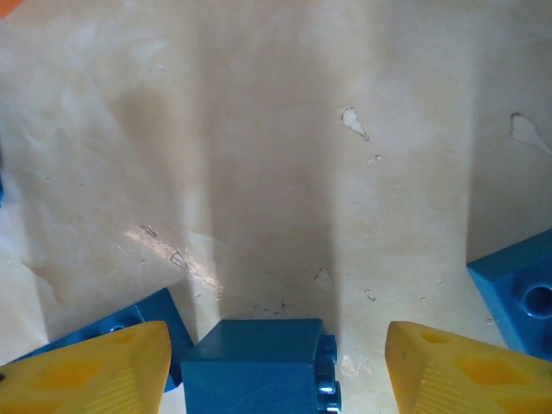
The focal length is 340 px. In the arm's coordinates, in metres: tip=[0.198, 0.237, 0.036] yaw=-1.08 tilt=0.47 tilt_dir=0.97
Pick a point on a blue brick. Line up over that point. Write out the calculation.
Blue brick: at (259, 366)
Spot straight below the gripper: (295, 306)
Error right in the image ≈ -0.005 m
Error up in the image ≈ -0.007 m
Image right, in the arm's axes = (cos(yaw), sin(yaw)) = (cos(-1.08), sin(-1.08)) = (0.471, -0.882)
Image up, in the arm's axes = (-sin(yaw), cos(yaw)) = (0.882, 0.471)
Move = error right · image right + error up · image up = -0.005 · (0.471, -0.882) + (-0.007) · (0.882, 0.471) = (-0.009, 0.001) m
Goal = tip + move = (0.198, 0.237) + (-0.009, 0.001) = (0.189, 0.238) m
Length of the move = √((-0.009)² + 0.001²) = 0.009 m
Lined up already (within 0.02 m)? 0.009 < 0.02, so yes
